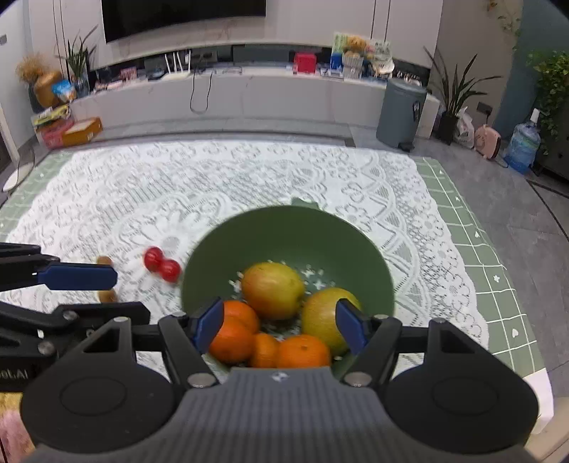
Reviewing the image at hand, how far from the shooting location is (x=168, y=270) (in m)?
0.310

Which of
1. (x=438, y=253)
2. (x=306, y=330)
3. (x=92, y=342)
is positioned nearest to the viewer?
(x=92, y=342)

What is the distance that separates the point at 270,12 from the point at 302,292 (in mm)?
1846

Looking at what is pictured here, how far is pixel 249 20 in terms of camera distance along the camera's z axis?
1328 mm

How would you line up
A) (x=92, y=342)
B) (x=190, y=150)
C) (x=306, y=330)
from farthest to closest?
(x=190, y=150) > (x=306, y=330) > (x=92, y=342)

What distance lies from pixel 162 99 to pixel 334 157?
1574mm

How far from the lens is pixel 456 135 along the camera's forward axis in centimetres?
158.4

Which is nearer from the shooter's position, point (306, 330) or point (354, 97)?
point (306, 330)

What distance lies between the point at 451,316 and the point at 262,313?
249 mm

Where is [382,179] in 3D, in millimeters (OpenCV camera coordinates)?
(200, -118, 488)

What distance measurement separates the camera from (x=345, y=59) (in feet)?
4.696

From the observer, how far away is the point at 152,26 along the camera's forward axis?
124.5cm

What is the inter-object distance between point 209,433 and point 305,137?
1600 millimetres

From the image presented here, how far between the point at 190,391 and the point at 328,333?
7.71 inches

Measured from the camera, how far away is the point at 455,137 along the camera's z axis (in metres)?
1.591

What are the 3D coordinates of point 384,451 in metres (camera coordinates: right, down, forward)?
(0.018, 0.036, 0.032)

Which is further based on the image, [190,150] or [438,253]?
[190,150]

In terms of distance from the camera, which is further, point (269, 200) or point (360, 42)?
point (360, 42)

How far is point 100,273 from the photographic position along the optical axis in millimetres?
153

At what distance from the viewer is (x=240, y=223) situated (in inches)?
11.50

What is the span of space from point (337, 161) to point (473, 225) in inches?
12.12

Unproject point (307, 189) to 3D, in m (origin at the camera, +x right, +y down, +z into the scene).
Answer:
(0.048, -0.086, 0.456)

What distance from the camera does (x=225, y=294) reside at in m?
0.301
